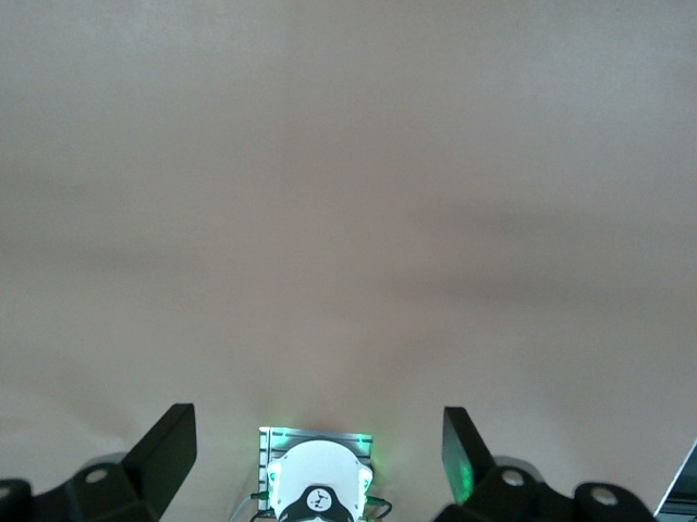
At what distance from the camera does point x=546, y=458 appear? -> 0.752 m
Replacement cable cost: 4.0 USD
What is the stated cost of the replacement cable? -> 4.0 USD
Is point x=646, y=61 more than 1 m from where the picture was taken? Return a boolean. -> false
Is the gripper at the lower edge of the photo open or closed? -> The gripper is open.
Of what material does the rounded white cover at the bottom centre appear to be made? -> Smooth plastic
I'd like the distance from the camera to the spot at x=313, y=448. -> 0.717 m
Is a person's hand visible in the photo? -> No, none is visible.
